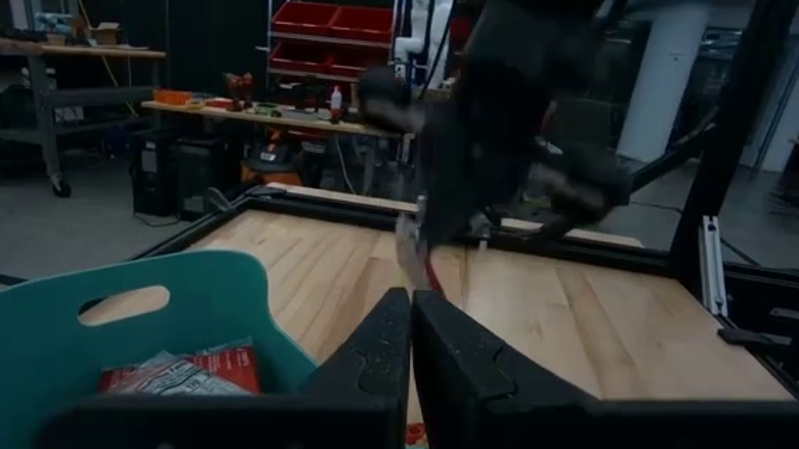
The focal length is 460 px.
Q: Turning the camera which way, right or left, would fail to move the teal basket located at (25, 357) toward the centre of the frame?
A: right
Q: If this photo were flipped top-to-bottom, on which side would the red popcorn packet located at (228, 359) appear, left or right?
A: left
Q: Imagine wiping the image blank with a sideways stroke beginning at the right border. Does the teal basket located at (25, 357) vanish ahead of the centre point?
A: no
